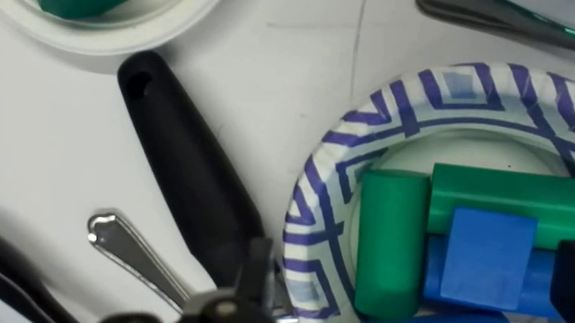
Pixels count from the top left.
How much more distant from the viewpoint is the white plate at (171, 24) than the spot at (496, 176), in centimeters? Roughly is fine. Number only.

4

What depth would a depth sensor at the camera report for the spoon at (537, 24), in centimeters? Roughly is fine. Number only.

21

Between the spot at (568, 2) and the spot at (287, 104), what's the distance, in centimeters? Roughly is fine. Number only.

12

